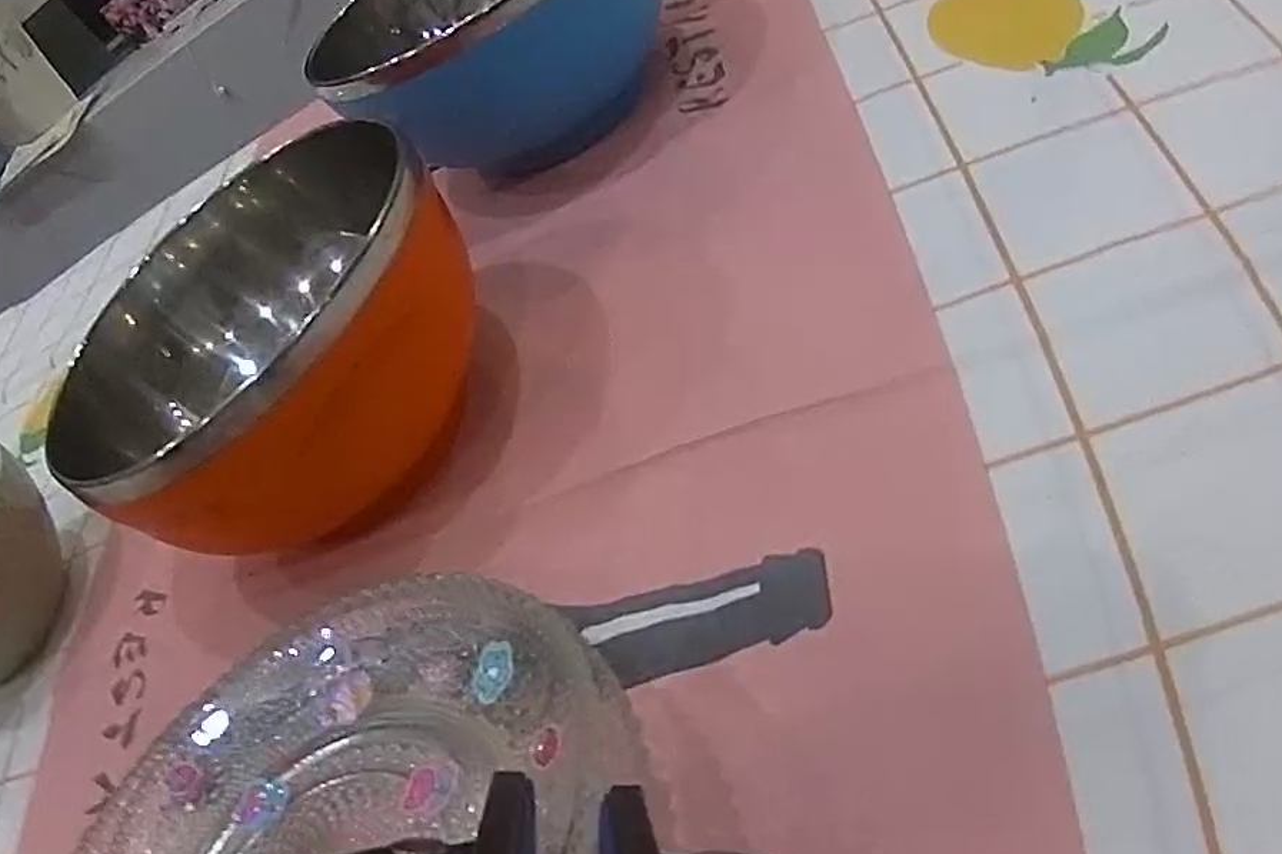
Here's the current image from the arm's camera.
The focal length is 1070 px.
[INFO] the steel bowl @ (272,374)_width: 0.106 m
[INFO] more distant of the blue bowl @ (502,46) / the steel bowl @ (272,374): the blue bowl
